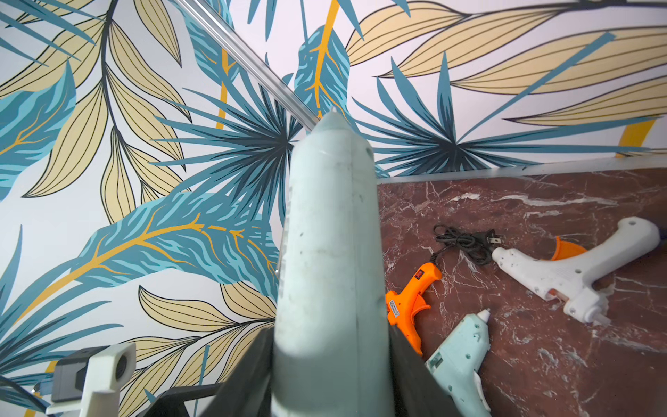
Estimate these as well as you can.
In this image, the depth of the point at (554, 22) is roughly 0.242 m.
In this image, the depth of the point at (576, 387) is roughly 0.215 m.
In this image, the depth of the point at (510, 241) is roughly 0.327 m.
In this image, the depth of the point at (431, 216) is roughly 0.458 m.
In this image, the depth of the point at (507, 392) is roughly 0.247 m.
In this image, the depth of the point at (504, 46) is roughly 0.282 m.
